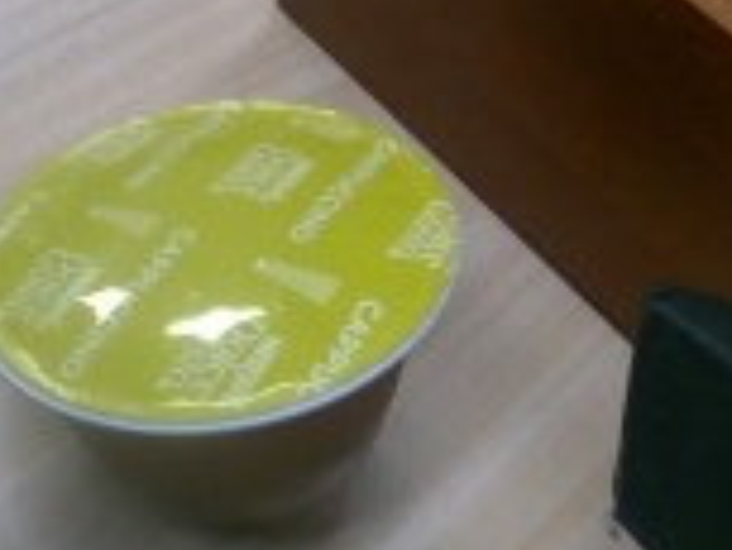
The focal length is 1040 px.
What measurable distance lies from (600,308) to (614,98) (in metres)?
0.036

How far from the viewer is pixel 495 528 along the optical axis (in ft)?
0.474

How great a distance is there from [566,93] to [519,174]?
0.018 meters

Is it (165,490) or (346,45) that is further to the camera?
(346,45)

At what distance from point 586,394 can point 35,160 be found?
0.290ft

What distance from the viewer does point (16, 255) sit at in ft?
0.368

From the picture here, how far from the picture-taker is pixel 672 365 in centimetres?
8.9

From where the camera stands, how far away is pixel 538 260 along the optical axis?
0.166 metres

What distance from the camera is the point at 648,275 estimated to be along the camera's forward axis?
6.00 inches

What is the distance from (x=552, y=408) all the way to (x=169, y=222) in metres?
0.068

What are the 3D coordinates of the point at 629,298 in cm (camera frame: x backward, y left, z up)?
(-15.8, -3.6, -0.3)

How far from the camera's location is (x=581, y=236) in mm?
158

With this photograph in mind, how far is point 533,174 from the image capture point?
0.157m

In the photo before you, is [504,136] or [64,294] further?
[504,136]

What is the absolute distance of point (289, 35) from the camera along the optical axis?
0.581ft

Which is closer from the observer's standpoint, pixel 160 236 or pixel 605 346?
pixel 160 236

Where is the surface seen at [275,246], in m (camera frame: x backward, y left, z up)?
(-0.111, 0.010, 0.003)
